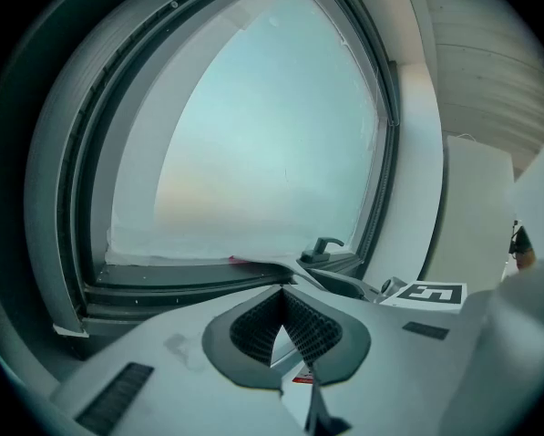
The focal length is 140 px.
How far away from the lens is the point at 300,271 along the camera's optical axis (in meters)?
0.19

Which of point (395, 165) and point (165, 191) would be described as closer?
point (165, 191)

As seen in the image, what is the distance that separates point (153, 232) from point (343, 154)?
0.46 metres

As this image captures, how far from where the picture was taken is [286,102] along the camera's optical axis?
0.647 ft

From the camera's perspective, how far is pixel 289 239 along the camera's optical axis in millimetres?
294

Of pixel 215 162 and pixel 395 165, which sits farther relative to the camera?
pixel 395 165

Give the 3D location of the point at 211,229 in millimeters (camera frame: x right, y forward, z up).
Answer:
(-82, 181, -15)

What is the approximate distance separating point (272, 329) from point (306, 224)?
10.14 inches

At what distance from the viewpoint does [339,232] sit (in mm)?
481

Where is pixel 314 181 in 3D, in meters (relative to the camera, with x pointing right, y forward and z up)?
(0.097, 0.301, 0.083)

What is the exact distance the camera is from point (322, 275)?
191 mm

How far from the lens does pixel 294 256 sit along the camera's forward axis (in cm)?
30.7

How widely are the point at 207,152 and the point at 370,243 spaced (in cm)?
70.8

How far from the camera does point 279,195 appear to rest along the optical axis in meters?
0.24

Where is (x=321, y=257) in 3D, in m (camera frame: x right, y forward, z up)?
(0.123, 0.328, -0.100)

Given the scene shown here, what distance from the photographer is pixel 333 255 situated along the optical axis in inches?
17.27

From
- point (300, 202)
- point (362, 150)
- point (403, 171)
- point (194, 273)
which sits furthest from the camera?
point (403, 171)

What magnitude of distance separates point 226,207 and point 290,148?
0.498ft

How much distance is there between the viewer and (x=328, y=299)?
0.08 m

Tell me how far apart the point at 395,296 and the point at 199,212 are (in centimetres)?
23.4

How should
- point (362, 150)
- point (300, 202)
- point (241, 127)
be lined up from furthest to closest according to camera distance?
point (362, 150)
point (300, 202)
point (241, 127)

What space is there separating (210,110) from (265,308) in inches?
8.27
